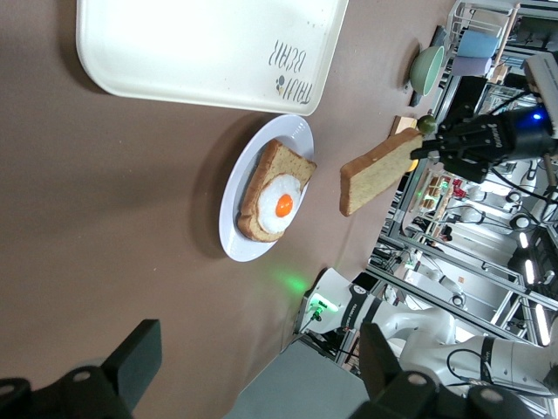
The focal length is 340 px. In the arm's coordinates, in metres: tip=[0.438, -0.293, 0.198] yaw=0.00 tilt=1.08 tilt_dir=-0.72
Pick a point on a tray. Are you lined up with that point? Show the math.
Tray: pixel (122, 70)
Going straight down, the gripper lands at: (48, 197)
Gap right in the picture ≈ 0.088 m
Gap up in the picture ≈ 0.071 m
Picture right, in the arm's axes = (cos(yaw), sin(yaw)) = (cos(0.00), sin(0.00)) = (1.000, 0.000)
Picture up, in the arm's axes = (-sin(yaw), cos(yaw)) = (0.000, 1.000)
Move = gap right × picture right + gap up × picture up = 0.088 × (1.000, 0.000) + 0.071 × (0.000, 1.000) = (0.088, 0.071) m
New position = tip + move = (0.438, -0.293) + (0.088, 0.071) = (0.526, -0.222) m
Distance to move = √(0.088² + 0.071²) = 0.113 m
Lined up (within 0.02 m)? 0.113 ≥ 0.02, so no
